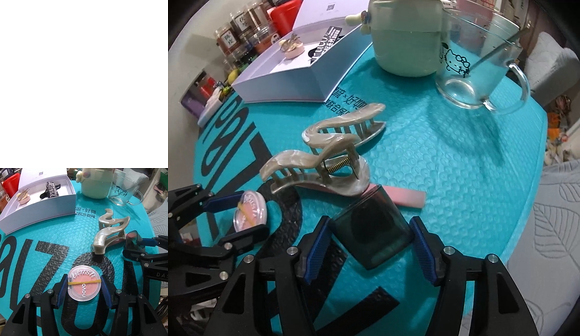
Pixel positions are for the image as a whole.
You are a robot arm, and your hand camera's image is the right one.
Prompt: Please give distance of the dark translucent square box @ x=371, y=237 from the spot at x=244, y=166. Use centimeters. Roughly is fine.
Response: 20 centimeters

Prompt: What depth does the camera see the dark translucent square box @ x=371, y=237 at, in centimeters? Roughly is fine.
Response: 10 centimeters

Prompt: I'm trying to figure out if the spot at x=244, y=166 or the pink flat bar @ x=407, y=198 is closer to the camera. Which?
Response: the pink flat bar @ x=407, y=198

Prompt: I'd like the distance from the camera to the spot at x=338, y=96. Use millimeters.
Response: 184 millimeters

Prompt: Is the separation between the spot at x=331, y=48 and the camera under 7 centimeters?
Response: nope

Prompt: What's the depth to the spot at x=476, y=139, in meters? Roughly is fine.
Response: 0.14 meters

